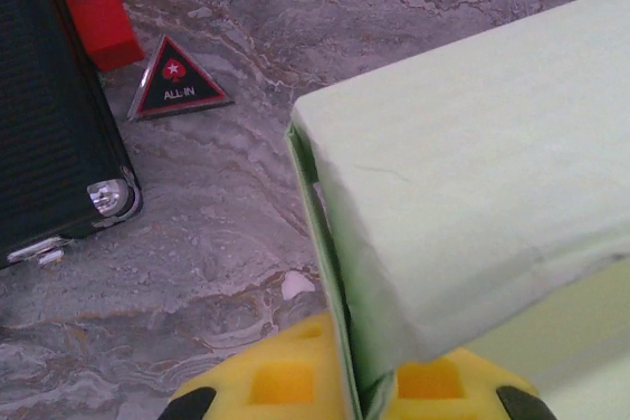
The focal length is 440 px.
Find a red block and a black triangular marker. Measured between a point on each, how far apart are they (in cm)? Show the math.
Red block: pixel (102, 22), depth: about 27.0 cm
Black triangular marker: pixel (177, 86), depth: about 29.4 cm
Difference in the image plane: about 5.2 cm
Depth difference = 29.4 - 27.0 = 2.4 cm
Straight-line distance = sqrt(difference in the image plane^2 + depth difference^2) = sqrt(5.2^2 + 2.4^2) = 5.7 cm
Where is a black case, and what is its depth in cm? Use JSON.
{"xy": [59, 179], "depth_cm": 21.8}
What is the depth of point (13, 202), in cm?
21.2
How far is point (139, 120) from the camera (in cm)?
29.2
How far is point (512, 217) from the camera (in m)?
0.063
